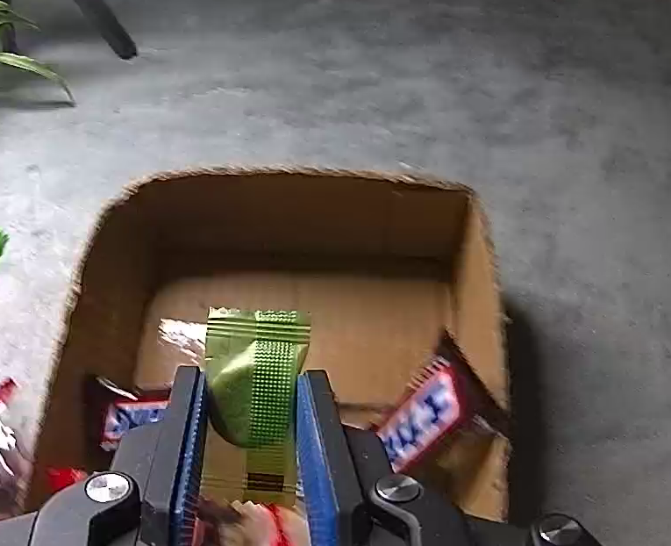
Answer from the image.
The z-distance from the camera to point x=297, y=224 is 258 millimetres.
Measured from the camera, point x=511, y=471 is 232 millimetres away.
The depth at point x=399, y=204 is 239 millimetres.
The distance between the camera and point x=514, y=357 comes out to 256 millimetres.
